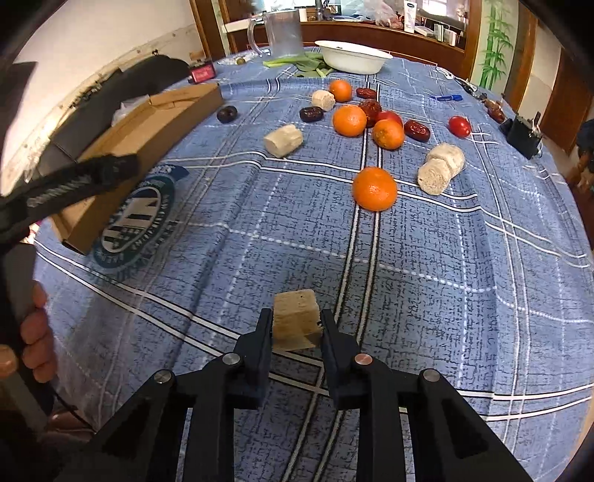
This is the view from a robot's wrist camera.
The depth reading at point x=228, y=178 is 19.4 cm.
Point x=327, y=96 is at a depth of 22.6 cm.
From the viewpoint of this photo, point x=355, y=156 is 19.6 cm away.
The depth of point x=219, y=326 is 13.2 cm.
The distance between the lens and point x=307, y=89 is 28.7 cm.
